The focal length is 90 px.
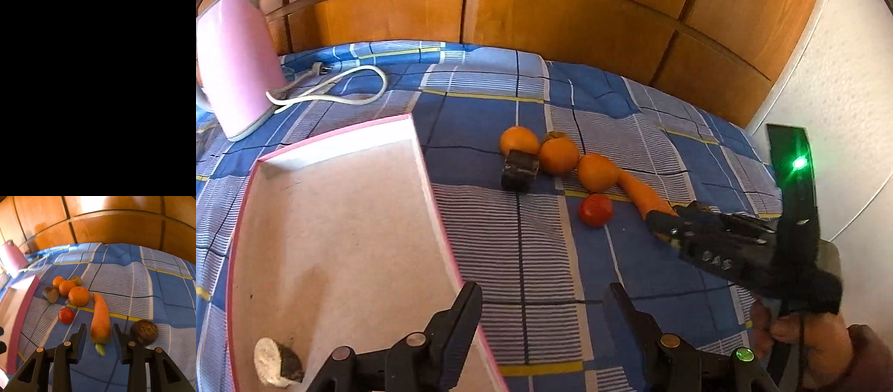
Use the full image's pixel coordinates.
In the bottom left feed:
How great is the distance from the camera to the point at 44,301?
0.208 meters

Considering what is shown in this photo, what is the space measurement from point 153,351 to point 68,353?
0.077 metres

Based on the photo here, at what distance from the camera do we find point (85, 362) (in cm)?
10.8

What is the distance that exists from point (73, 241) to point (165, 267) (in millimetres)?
410

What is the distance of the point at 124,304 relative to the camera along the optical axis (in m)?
0.167

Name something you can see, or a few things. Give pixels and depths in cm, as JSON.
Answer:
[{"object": "carrot", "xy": [100, 321], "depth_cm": 12.4}, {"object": "red tomato", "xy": [66, 315], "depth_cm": 15.1}, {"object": "dark brown round fruit", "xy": [144, 332], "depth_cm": 10.7}]

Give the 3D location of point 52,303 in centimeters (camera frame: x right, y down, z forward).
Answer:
(-10.8, 2.1, 20.0)

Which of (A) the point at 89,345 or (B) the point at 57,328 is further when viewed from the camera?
(B) the point at 57,328

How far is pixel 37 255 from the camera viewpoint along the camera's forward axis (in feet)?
1.565

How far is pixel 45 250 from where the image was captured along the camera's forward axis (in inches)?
17.56

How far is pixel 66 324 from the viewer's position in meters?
0.158

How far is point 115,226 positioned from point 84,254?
6.90 inches

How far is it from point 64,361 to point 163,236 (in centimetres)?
45.0

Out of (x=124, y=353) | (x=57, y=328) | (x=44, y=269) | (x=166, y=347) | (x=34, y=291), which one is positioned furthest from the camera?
(x=44, y=269)

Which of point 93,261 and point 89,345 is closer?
point 89,345

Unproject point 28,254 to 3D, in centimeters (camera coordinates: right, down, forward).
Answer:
(-49.8, -29.7, 49.0)

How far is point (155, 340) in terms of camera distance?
110 millimetres

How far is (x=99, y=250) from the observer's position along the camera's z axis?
29.3 cm
